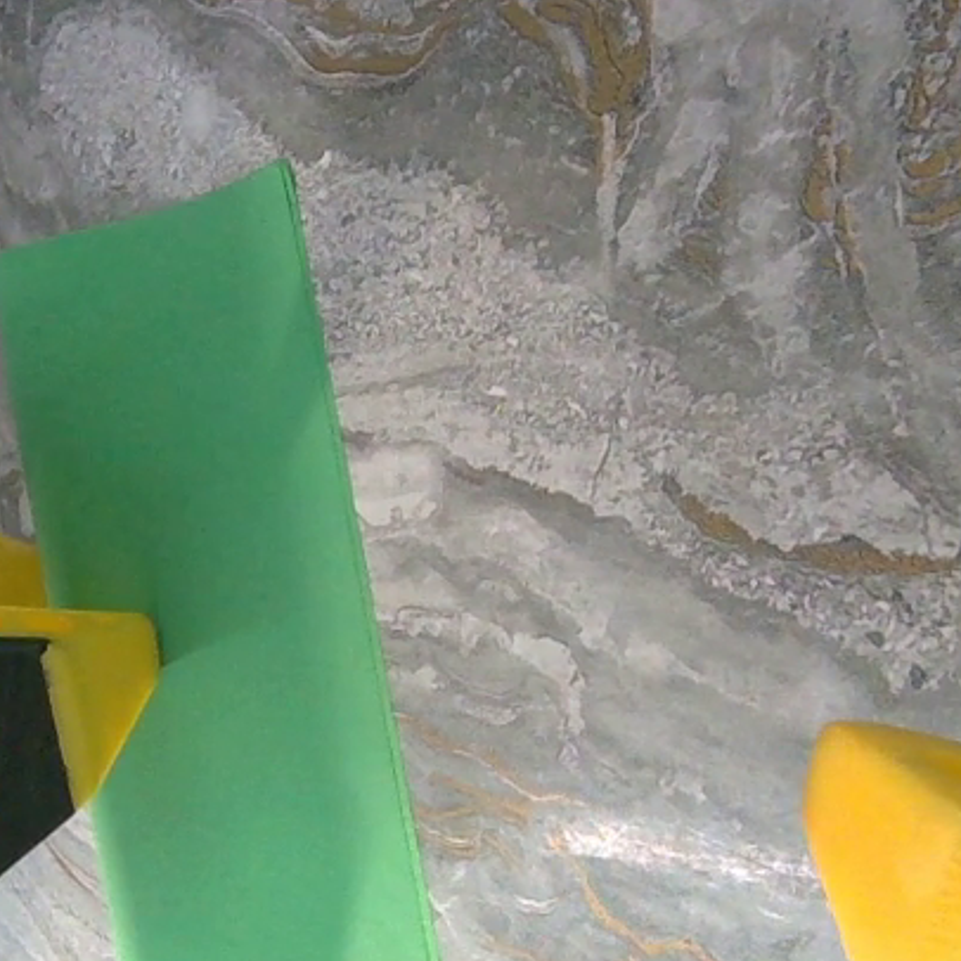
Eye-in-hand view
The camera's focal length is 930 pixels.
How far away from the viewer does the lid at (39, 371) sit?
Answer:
no lid in view
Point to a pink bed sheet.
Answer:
not found
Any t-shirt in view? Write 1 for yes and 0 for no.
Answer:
0
